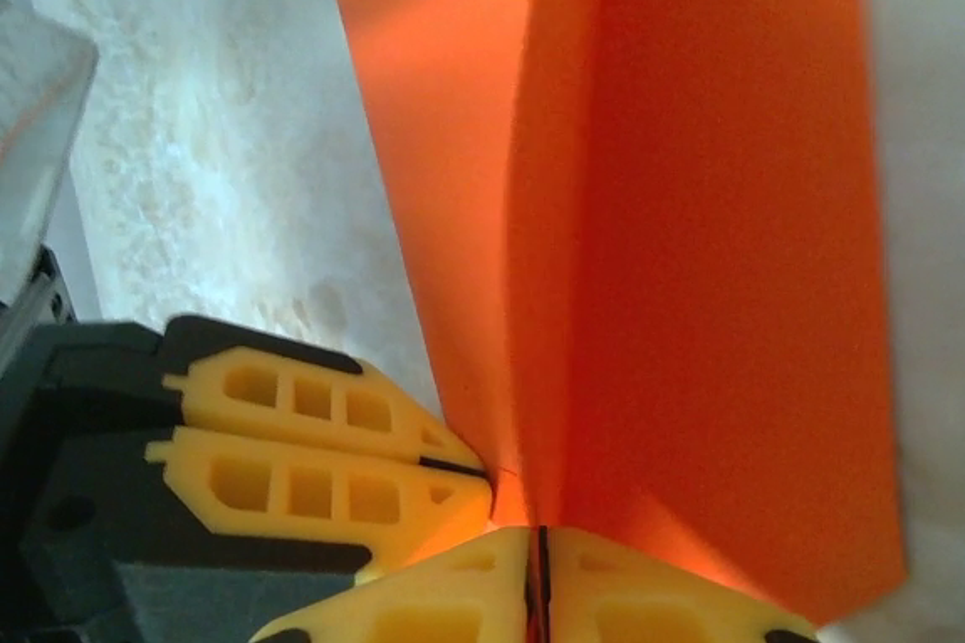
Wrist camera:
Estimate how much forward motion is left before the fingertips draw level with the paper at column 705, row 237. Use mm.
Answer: 15 millimeters
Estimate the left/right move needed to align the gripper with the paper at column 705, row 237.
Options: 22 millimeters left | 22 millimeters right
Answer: 22 millimeters right
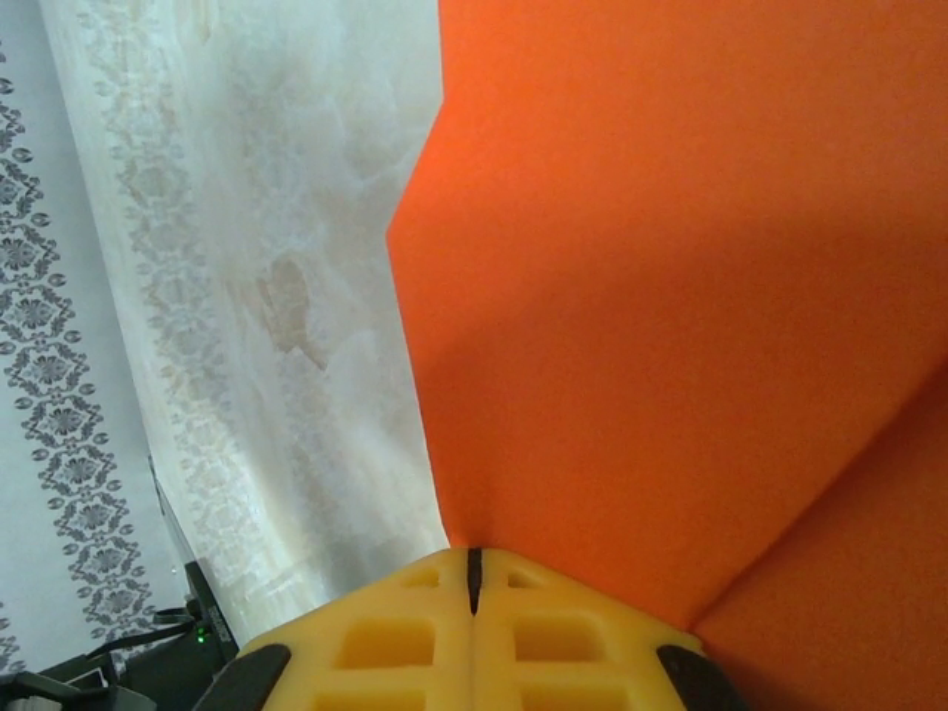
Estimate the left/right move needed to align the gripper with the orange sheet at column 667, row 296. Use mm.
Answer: 19 millimeters right
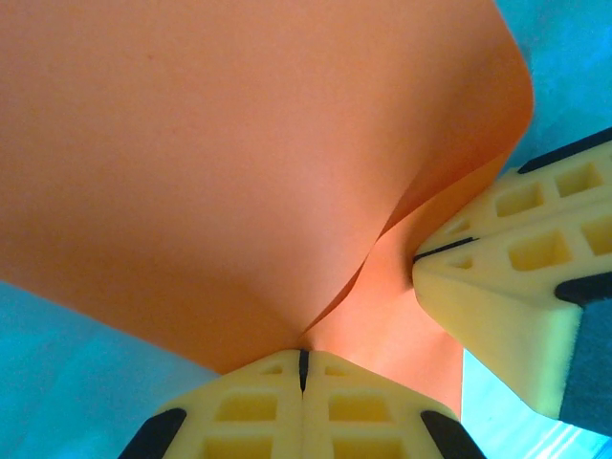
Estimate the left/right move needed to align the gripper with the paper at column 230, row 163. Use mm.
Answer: 13 millimeters left
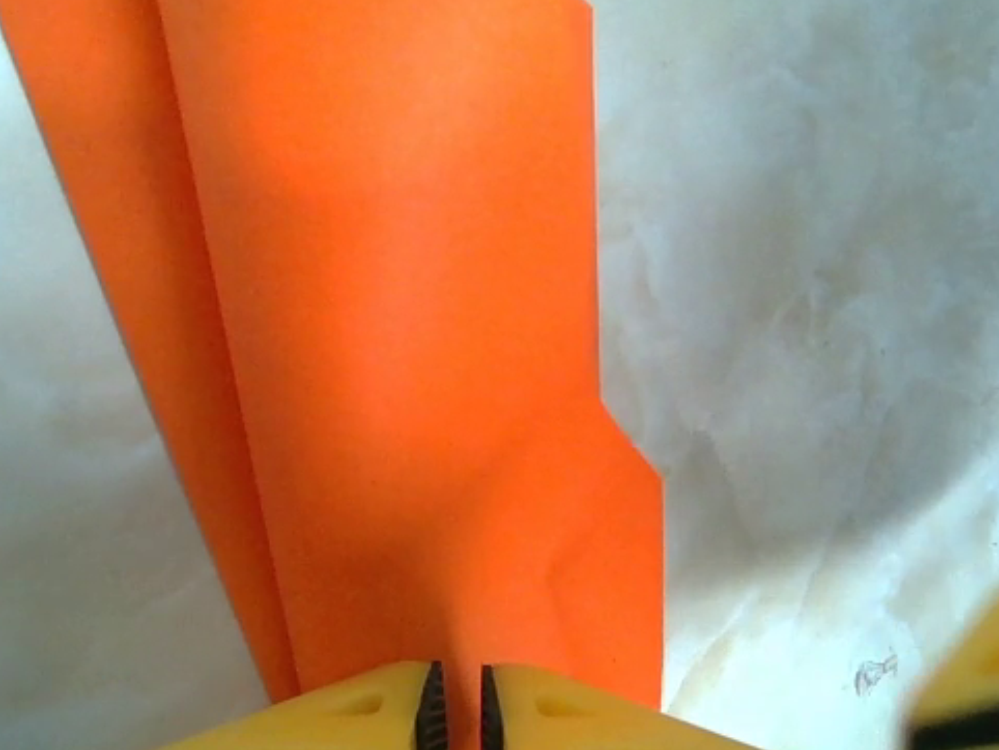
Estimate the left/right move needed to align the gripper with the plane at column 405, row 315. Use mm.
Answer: 6 millimeters left
